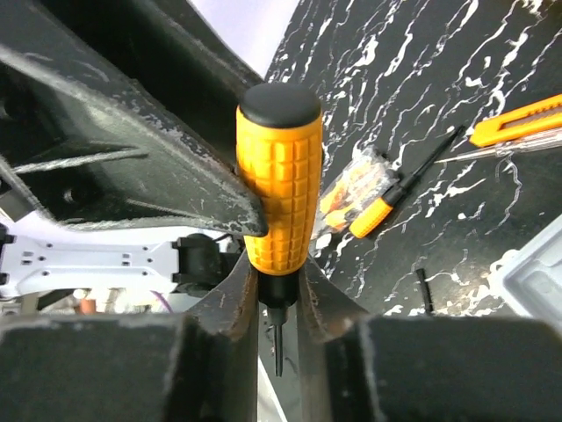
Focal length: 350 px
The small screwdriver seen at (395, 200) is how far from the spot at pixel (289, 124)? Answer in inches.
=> Approximately 12.6 inches
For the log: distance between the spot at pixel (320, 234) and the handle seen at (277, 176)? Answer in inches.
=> Approximately 14.9 inches
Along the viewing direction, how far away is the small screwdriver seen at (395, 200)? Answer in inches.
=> Approximately 14.7 inches
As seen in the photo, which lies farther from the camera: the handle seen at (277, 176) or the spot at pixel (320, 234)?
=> The spot at pixel (320, 234)
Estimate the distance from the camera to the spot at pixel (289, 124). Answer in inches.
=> Approximately 3.0 inches
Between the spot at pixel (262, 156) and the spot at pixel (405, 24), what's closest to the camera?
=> The spot at pixel (262, 156)
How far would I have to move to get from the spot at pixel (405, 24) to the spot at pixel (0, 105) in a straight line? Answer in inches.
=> Approximately 17.1 inches
